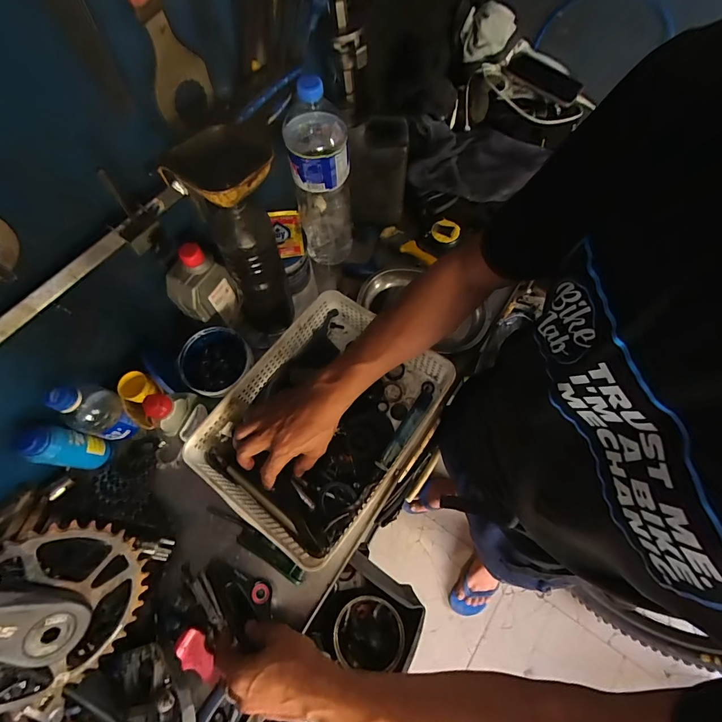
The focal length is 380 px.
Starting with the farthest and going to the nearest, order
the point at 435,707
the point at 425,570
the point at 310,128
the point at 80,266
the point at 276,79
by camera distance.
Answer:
the point at 425,570 > the point at 310,128 > the point at 276,79 > the point at 80,266 > the point at 435,707

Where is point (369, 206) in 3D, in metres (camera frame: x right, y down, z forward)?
(0.016, -0.290, 0.708)

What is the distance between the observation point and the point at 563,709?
29.8 centimetres

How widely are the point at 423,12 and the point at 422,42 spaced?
41 millimetres

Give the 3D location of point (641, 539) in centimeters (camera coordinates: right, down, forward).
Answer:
(18.4, 11.7, 24.7)

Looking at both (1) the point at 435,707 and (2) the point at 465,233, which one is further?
(2) the point at 465,233

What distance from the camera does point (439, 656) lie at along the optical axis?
3.773 ft

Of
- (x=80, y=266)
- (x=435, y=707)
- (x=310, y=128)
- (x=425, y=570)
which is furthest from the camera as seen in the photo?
(x=425, y=570)

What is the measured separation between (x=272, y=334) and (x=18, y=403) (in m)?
0.344

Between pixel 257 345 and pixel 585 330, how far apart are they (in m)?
0.501

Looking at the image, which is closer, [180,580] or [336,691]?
[336,691]

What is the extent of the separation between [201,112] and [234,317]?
0.289 m

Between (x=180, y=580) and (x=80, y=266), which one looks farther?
(x=180, y=580)

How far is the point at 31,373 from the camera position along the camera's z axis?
0.462 m

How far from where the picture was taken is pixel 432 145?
0.711 m

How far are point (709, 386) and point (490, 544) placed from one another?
560 mm

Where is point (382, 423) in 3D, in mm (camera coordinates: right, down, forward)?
(34, 97, 584)

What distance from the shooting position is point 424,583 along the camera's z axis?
123.5 centimetres

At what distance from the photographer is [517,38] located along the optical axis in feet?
2.393

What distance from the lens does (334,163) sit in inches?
20.28

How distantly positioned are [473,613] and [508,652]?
0.147 metres

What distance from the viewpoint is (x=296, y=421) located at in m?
0.463

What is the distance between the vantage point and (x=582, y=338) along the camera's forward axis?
25.6 centimetres
